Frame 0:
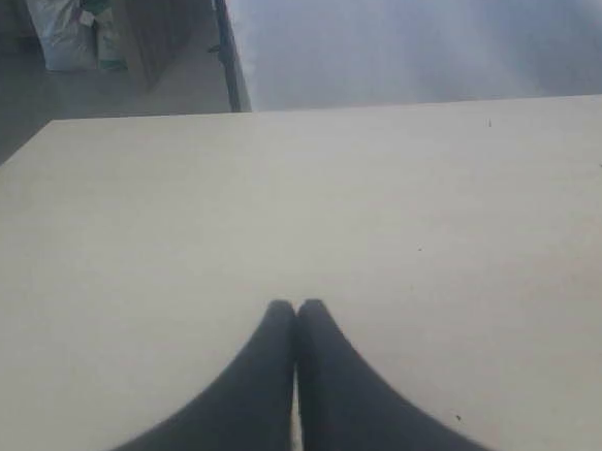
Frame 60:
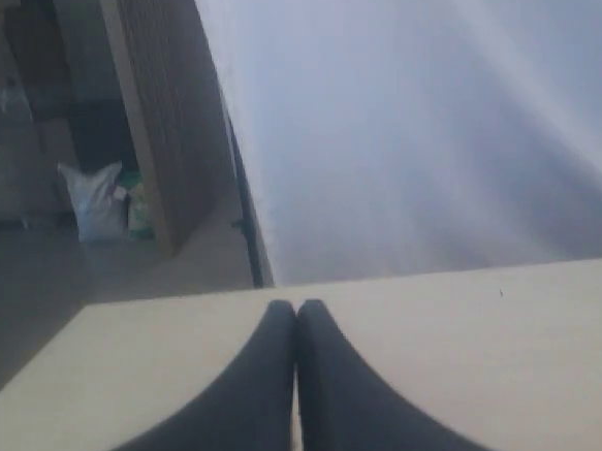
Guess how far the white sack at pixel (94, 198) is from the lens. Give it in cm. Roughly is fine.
277
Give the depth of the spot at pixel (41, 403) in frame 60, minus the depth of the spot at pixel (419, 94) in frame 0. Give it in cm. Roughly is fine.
-54
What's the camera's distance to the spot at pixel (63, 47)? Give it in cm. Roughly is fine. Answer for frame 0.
259
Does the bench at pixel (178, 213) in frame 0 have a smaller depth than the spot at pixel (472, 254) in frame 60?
Yes
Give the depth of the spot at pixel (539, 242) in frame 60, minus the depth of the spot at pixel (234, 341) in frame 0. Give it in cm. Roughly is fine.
75
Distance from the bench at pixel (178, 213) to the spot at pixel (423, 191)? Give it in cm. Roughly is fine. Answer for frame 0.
24
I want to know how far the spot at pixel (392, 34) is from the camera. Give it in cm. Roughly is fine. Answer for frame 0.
99
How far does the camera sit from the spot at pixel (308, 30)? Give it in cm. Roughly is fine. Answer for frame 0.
98
